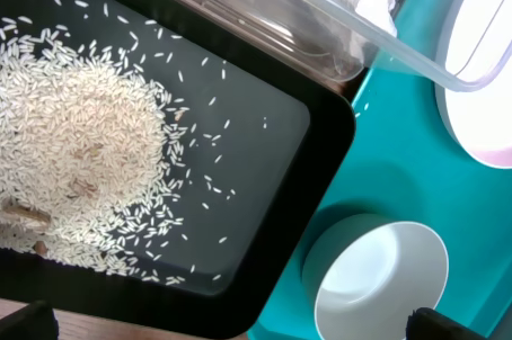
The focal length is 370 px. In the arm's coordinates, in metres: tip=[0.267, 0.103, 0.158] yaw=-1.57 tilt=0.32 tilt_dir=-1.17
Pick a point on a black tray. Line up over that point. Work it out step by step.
Black tray: pixel (281, 161)
Where the gripper would land: (159, 164)
Error right in the picture ≈ 0.089 m
Error up in the picture ≈ -0.004 m
Picture right, in the arm's axes = (cos(yaw), sin(yaw)) = (cos(-1.57), sin(-1.57)) = (0.001, -1.000)
Picture up, in the arm's axes = (-sin(yaw), cos(yaw)) = (1.000, 0.001)
Move = error right · picture right + error up · picture up = 0.089 · (0.001, -1.000) + (-0.004) · (1.000, 0.001) = (-0.004, -0.089) m
Target = tip + move = (0.267, 0.103) + (-0.004, -0.089) = (0.263, 0.014) m
Length of the move = √((-0.004)² + (-0.089)²) = 0.089 m
Already lined up (within 0.02 m)? 0.089 ≥ 0.02, so no
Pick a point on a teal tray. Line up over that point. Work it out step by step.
Teal tray: pixel (408, 178)
Where the gripper would land: (159, 164)
Error right in the picture ≈ 0.210 m
Error up in the picture ≈ -0.027 m
Picture right, in the arm's axes = (cos(yaw), sin(yaw)) = (cos(-1.57), sin(-1.57)) = (0.001, -1.000)
Picture up, in the arm's axes = (-sin(yaw), cos(yaw)) = (1.000, 0.001)
Move = error right · picture right + error up · picture up = 0.210 · (0.001, -1.000) + (-0.027) · (1.000, 0.001) = (-0.027, -0.210) m
Target = tip + move = (0.267, 0.103) + (-0.027, -0.210) = (0.240, -0.107) m
Length of the move = √((-0.027)² + (-0.210)²) = 0.212 m
Already lined up (within 0.02 m)? 0.212 ≥ 0.02, so no
